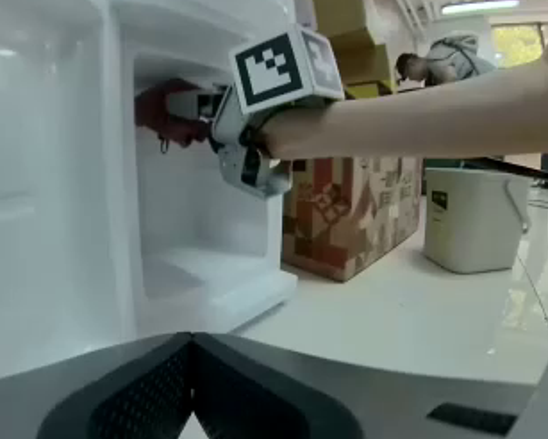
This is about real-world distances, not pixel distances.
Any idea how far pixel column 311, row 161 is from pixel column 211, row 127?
Close to 13.2 in.

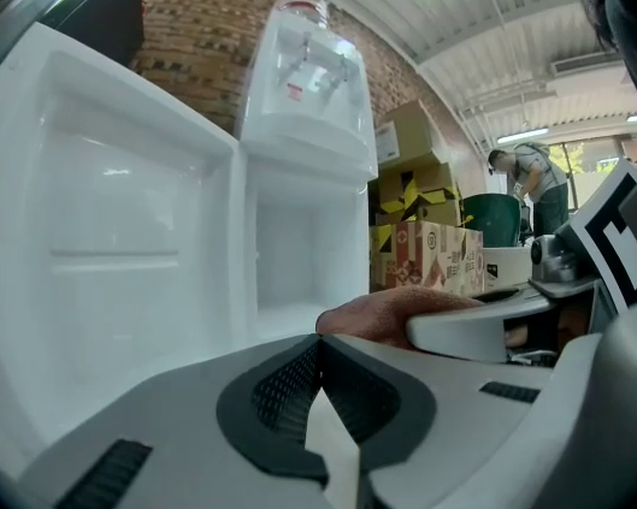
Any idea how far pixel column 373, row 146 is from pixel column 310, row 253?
Close to 13.1 in.

